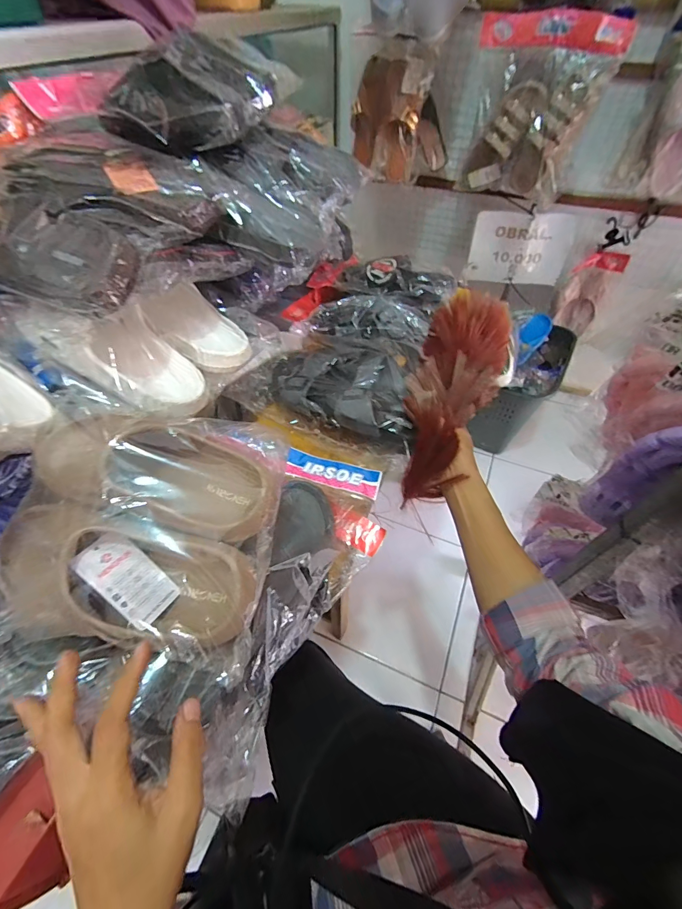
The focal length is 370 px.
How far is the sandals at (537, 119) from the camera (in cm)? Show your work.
Edges: (567, 8), (537, 204)
Physical size ≈ 49.3 cm
Size in the image = √((567 − 537)² + (204 − 8)²) = 198 px
Depth = focal length × physical size ÷ size in the image = 370 × 49.3 ÷ 198 = 92.1 cm
